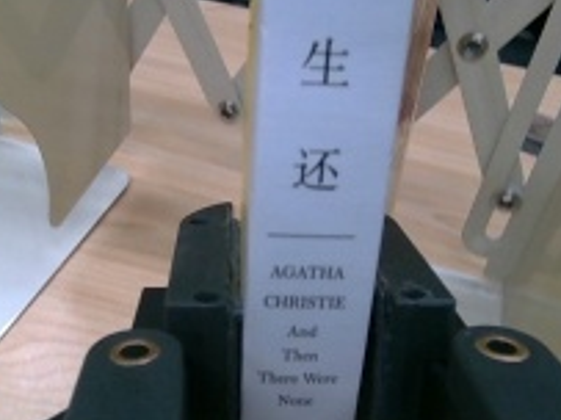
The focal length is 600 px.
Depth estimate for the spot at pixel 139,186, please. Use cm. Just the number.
27.5
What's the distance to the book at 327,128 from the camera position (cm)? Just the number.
6.4
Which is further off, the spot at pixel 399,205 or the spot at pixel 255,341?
spot at pixel 399,205
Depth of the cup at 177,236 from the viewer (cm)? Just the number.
Not in the image
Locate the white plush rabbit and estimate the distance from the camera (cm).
White plush rabbit not visible
